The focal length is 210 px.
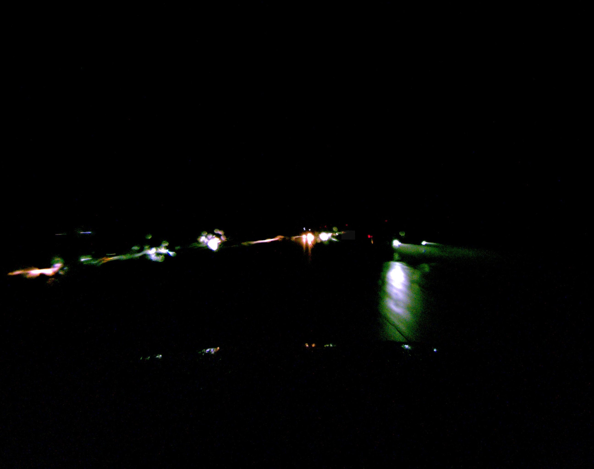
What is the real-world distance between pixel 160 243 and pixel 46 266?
21.5 metres

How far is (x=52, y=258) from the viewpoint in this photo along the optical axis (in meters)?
27.7

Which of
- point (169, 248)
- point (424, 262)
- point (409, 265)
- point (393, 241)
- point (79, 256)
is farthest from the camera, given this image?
point (169, 248)

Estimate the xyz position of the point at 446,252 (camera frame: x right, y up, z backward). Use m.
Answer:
(10.59, -1.08, -14.86)

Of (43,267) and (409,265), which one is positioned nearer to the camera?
(409,265)

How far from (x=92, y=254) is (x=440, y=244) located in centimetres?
2942

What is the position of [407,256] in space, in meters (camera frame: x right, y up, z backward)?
(7.73, -1.37, -14.75)

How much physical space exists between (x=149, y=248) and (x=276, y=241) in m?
20.8

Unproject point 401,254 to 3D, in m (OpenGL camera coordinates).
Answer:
(7.41, -1.24, -14.92)

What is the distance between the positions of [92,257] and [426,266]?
26384 millimetres

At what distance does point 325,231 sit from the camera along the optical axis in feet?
13.8

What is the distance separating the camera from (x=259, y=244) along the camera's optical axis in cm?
2901

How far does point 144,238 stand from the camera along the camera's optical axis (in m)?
27.8

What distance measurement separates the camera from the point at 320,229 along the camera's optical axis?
4.11 meters

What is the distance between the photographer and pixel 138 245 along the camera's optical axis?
26.2 meters

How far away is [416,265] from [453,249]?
5987mm

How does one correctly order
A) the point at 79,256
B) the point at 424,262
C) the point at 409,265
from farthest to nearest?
the point at 79,256, the point at 424,262, the point at 409,265

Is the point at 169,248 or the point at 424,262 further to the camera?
the point at 169,248

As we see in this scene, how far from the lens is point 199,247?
30456 millimetres

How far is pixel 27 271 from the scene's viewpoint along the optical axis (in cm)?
1136

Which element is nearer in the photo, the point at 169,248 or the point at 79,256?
the point at 79,256

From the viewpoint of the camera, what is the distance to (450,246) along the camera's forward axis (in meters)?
14.5

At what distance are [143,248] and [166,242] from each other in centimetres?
760
